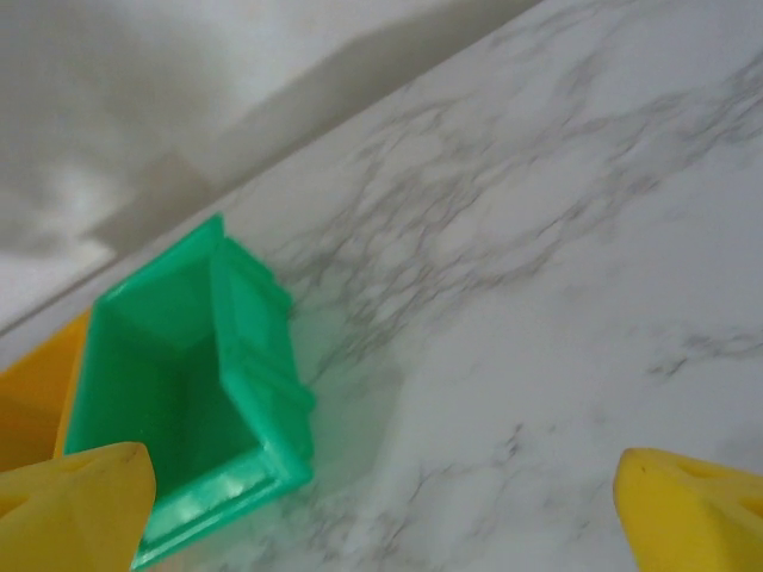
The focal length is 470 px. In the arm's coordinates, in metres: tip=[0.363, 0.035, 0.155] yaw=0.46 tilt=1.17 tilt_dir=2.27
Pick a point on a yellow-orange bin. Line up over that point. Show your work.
Yellow-orange bin: pixel (38, 386)
Where the gripper would land: (555, 569)
Gap right in the image ≈ -0.358 m
Gap up in the image ≈ 0.138 m
Image right, in the arm's axes = (cos(yaw), sin(yaw)) = (cos(0.46), sin(0.46)) = (0.896, 0.444)
Image up, in the arm's axes = (-sin(yaw), cos(yaw)) = (-0.444, 0.896)
Move = gap right × image right + gap up × image up = -0.358 × (0.896, 0.444) + 0.138 × (-0.444, 0.896) = (-0.382, -0.035) m
Target = tip + move = (0.363, 0.035) + (-0.382, -0.035) = (-0.019, 0.000) m
Length of the move = √((-0.382)² + (-0.035)²) = 0.384 m
Lined up already (within 0.02 m)? 0.384 ≥ 0.02, so no
